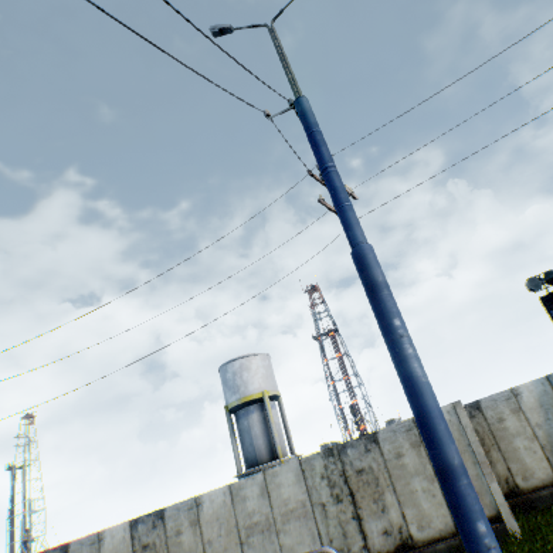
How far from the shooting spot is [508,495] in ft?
48.9

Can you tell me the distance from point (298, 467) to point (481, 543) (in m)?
10.7

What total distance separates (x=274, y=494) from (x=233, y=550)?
195 cm

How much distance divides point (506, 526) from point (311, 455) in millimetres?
5431

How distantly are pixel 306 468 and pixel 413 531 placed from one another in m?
3.31

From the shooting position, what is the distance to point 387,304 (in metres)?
5.23

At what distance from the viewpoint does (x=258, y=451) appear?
110 feet

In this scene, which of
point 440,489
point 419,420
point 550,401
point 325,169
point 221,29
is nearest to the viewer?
point 419,420

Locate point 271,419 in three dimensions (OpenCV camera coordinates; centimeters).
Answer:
(-19, 985, 3384)

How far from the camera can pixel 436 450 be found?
464 centimetres

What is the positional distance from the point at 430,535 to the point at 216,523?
634cm

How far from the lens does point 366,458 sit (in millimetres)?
13747

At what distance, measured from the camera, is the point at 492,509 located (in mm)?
12209

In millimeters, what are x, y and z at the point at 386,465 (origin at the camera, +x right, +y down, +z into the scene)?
(3192, 5274, 13482)

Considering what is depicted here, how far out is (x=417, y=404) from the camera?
4817 millimetres

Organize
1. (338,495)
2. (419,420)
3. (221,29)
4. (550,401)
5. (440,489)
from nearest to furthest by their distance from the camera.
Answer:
(419,420) < (221,29) < (440,489) < (338,495) < (550,401)

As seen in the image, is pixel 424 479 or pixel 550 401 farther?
pixel 550 401

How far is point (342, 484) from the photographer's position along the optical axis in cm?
1383

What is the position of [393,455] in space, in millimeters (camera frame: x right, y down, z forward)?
(3404, 5013, 13483)

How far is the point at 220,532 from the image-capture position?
1483 cm

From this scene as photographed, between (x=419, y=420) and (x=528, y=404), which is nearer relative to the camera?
(x=419, y=420)

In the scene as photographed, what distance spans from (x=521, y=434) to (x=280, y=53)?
14.4m
